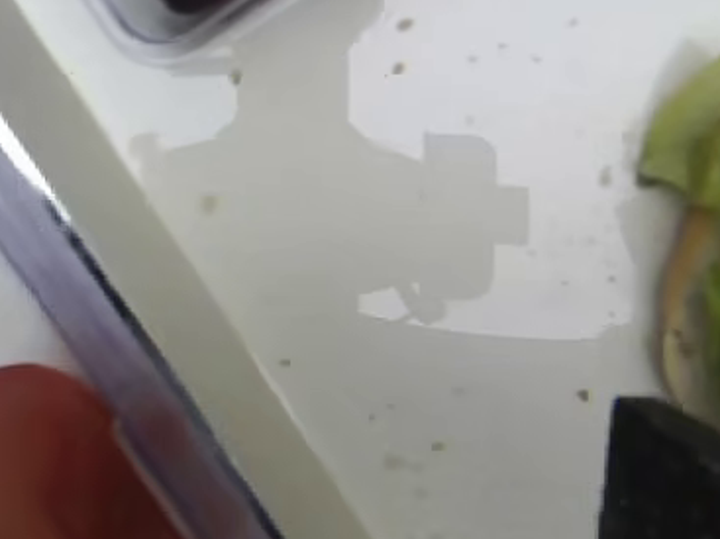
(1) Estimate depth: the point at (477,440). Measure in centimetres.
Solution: 19.9
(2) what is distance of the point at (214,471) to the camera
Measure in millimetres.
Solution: 171
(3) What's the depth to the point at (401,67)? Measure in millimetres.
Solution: 179
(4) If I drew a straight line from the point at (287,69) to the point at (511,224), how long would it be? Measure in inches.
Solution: 2.1
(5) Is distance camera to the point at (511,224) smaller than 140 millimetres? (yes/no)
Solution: No.
